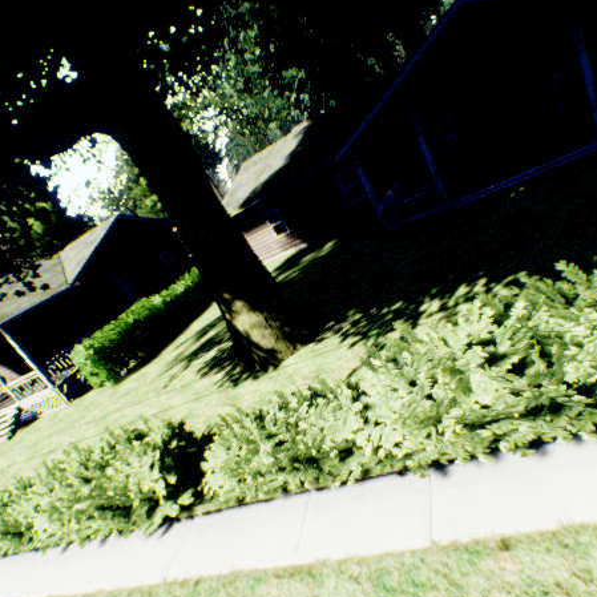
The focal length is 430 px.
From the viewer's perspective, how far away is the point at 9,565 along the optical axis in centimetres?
856

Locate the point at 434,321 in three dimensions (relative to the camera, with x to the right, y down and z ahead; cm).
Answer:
(290, 51, 899)

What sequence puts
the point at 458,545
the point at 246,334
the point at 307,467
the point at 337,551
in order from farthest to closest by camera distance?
the point at 246,334, the point at 307,467, the point at 337,551, the point at 458,545

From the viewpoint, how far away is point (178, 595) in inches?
214

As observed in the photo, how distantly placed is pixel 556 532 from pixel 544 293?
108 inches

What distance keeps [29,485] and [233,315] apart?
6.11 m

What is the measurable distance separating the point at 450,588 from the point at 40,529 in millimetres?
8226

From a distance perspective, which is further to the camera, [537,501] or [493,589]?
[537,501]

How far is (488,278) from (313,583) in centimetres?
737

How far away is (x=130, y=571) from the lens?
6.42 meters

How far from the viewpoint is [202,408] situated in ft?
36.5

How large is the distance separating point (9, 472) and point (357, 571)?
15.4 metres

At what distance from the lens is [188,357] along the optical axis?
16.5 m

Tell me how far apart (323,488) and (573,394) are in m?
3.44

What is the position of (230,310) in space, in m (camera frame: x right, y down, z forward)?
(-1.73, 0.35, 11.05)

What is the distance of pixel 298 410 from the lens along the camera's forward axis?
6.72m

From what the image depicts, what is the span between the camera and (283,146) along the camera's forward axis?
88.2ft

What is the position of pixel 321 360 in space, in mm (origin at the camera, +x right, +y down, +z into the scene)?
(554, 1524, 10063)

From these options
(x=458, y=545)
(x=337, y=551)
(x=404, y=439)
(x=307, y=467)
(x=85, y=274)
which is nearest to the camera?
(x=458, y=545)

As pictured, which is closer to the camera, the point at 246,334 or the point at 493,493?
the point at 493,493

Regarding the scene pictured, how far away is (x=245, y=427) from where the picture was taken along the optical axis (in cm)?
707

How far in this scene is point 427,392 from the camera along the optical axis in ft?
17.3
